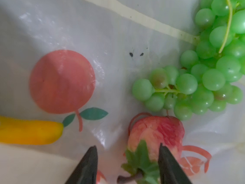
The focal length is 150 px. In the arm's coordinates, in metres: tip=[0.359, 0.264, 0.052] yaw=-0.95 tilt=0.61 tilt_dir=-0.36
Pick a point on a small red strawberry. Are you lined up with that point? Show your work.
Small red strawberry: at (154, 129)
Going straight down, the gripper lands at: (102, 127)
Offset right in the image ≈ 0.037 m
Offset up in the image ≈ 0.000 m
Image right, in the arm's axes = (cos(yaw), sin(yaw)) = (cos(-0.95), sin(-0.95)) = (0.582, -0.813)
Image up, in the arm's axes = (-sin(yaw), cos(yaw)) = (0.813, 0.582)
Move = offset right × image right + offset up × image up = 0.037 × (0.582, -0.813) + 0.000 × (0.813, 0.582) = (0.022, -0.030) m
New position = tip + move = (0.359, 0.264) + (0.022, -0.030) = (0.381, 0.234) m
Distance to move = √(0.022² + (-0.030)²) = 0.037 m
Lined up (within 0.02 m)? 0.037 ≥ 0.02, so no
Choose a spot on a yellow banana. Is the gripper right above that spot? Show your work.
Yellow banana: at (27, 132)
Going straight down, the gripper lands at: (102, 127)
Offset right in the image ≈ -0.053 m
Offset up in the image ≈ 0.016 m (measured parallel to the ground, though from here the point appears below the landing spot)
Image right, in the arm's axes = (cos(yaw), sin(yaw)) = (cos(-0.95), sin(-0.95)) = (0.582, -0.813)
Image up, in the arm's axes = (-sin(yaw), cos(yaw)) = (0.813, 0.582)
Move = offset right × image right + offset up × image up = -0.053 × (0.582, -0.813) + 0.016 × (0.813, 0.582) = (-0.018, 0.052) m
New position = tip + move = (0.359, 0.264) + (-0.018, 0.052) = (0.341, 0.316) m
Distance to move = √((-0.018)² + 0.052²) = 0.055 m
Lined up (within 0.02 m)? 0.055 ≥ 0.02, so no
